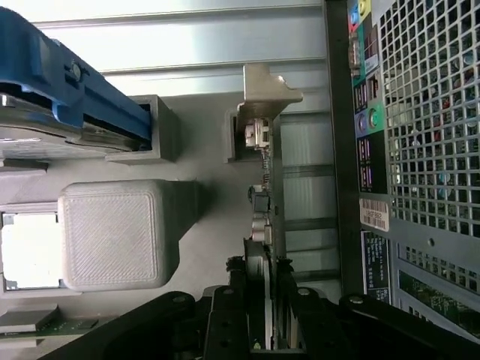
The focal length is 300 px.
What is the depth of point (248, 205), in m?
0.214
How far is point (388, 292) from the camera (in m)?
0.201
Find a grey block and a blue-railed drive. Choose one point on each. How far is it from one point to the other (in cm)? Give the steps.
Grey block: at (112, 232), depth: about 7.5 cm
Blue-railed drive: at (75, 89), depth: about 9.3 cm
Difference across the image: about 4.7 cm
Depth difference = 9.3 - 7.5 = 1.8 cm
Distance = sqrt(difference across the image^2 + depth difference^2) = sqrt(4.7^2 + 1.8^2) = 5.0 cm
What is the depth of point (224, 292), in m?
0.107
